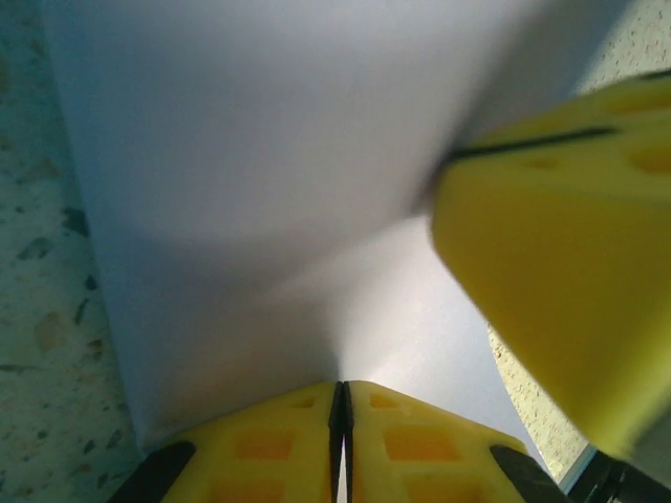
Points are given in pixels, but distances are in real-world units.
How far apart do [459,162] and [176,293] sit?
0.047 metres

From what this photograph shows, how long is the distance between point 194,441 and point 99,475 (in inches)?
0.59

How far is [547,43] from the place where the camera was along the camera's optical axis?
10.3 cm

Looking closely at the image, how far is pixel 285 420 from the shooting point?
70mm

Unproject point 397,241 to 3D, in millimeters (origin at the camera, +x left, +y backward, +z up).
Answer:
(-14, -89, 2)

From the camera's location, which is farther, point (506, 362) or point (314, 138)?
point (506, 362)

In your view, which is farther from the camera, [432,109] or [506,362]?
[506,362]

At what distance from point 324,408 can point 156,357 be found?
0.031 metres

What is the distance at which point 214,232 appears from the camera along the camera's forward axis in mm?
63

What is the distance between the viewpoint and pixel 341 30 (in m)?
0.065

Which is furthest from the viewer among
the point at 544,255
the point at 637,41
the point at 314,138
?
the point at 637,41

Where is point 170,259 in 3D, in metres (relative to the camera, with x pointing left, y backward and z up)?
(0.025, -0.060, -0.001)

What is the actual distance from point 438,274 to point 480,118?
0.125ft

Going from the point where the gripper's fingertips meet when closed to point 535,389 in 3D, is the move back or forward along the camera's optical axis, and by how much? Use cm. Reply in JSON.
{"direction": "forward", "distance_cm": 9.0}

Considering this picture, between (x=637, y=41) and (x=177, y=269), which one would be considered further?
(x=637, y=41)

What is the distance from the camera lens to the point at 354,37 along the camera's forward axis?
0.219ft

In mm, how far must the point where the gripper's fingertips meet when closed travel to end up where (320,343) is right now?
18

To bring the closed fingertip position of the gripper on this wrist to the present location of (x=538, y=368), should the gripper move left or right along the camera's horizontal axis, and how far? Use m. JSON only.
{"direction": "right", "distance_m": 0.026}

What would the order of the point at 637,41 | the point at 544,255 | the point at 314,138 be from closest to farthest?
the point at 544,255
the point at 314,138
the point at 637,41

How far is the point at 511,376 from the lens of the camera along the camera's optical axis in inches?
6.32

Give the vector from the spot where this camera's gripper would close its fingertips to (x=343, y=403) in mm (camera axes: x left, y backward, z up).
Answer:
(0, 15, 5)

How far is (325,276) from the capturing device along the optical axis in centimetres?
7.9

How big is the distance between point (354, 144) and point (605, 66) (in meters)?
0.114

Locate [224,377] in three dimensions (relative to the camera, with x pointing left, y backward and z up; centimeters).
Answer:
(1.9, -7.2, -2.2)

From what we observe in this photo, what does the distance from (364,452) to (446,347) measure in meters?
0.060

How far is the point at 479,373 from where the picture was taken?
0.133m

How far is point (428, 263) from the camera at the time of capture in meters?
0.098
